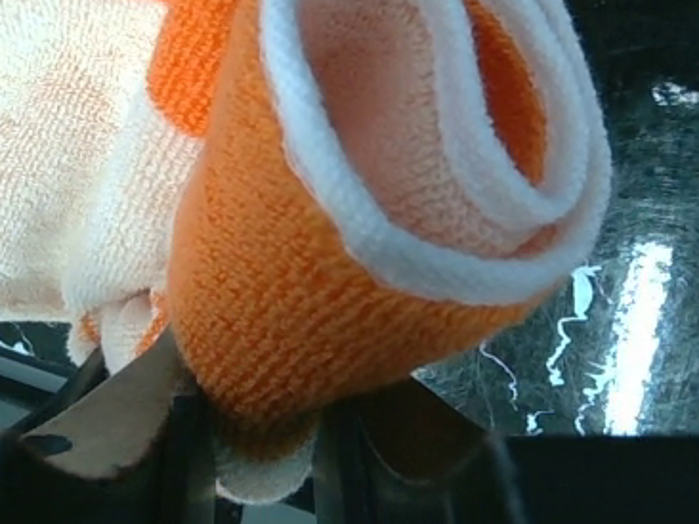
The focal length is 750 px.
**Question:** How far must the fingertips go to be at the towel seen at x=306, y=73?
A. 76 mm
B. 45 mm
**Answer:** A.

